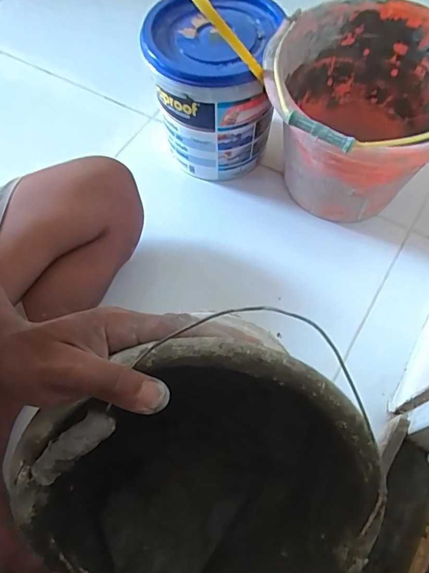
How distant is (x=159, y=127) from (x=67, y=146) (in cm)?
21.7

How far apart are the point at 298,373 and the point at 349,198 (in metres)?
0.419

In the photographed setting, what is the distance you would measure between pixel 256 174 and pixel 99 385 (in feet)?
1.901

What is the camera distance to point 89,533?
341 mm

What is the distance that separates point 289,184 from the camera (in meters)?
0.683

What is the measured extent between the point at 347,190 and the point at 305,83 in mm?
197

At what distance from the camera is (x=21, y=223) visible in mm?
498

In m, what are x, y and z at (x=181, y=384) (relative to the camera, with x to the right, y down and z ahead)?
(-0.032, 0.097, 0.392)

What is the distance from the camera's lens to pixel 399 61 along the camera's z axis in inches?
26.20

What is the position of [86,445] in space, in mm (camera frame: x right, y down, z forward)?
(-85, 105, 259)

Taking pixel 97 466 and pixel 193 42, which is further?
pixel 193 42

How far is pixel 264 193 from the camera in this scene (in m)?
0.721

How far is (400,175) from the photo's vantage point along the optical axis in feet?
1.814

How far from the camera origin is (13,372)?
0.241 m

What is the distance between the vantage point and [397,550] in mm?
389

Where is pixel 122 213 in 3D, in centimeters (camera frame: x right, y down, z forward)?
(-11.6, -8.9, 53.1)

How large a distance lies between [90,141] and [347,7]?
1.672ft

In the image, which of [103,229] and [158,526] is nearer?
[158,526]

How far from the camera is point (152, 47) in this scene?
23.11 inches

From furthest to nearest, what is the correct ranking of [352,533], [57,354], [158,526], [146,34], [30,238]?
[146,34] → [30,238] → [158,526] → [352,533] → [57,354]

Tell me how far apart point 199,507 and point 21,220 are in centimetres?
38.0

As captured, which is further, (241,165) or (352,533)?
(241,165)

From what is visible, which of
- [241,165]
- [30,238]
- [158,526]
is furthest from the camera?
[241,165]
